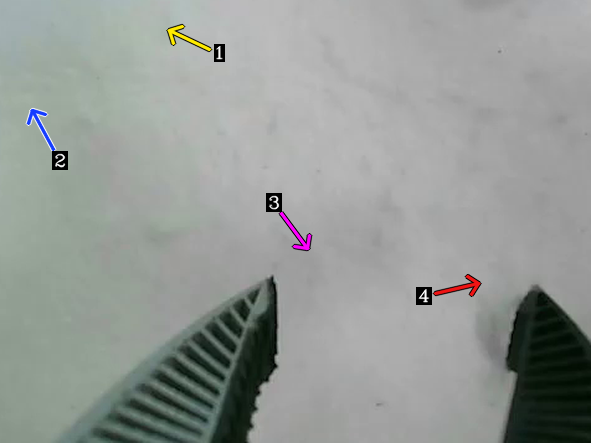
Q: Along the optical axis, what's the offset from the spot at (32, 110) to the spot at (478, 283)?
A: about -0.033 m
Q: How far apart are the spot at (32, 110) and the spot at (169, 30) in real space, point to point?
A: about 0.058 m
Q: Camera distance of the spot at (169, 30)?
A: about 0.203 m
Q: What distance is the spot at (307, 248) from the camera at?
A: about 0.184 m
